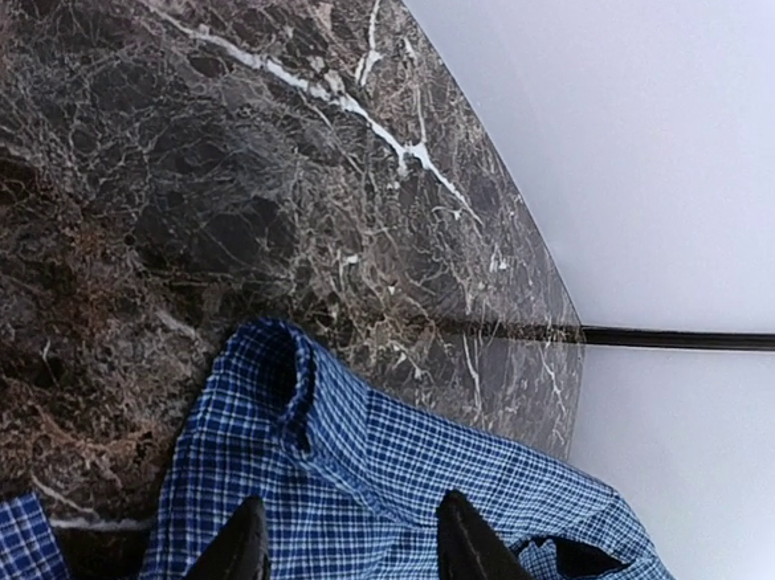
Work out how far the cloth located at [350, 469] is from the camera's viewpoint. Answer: 16.8cm
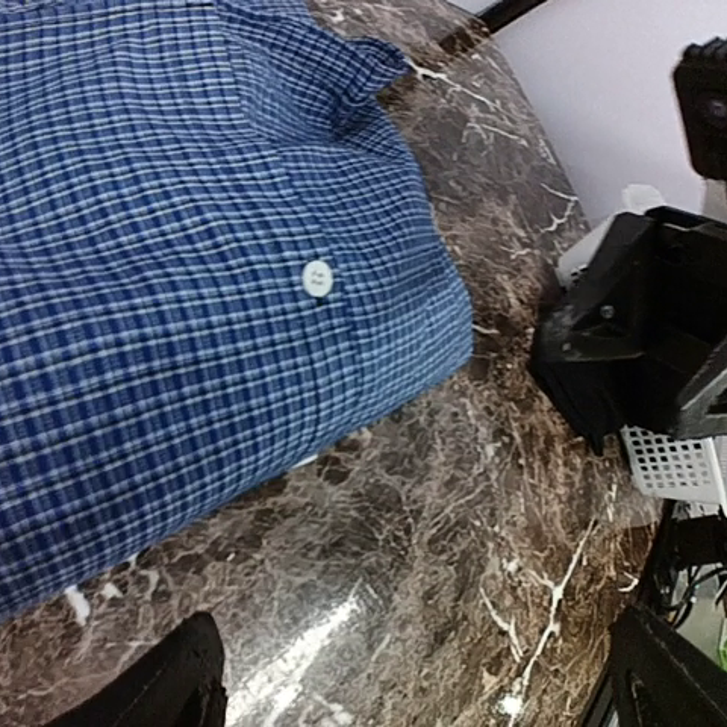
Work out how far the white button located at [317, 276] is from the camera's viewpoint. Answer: 17.8cm
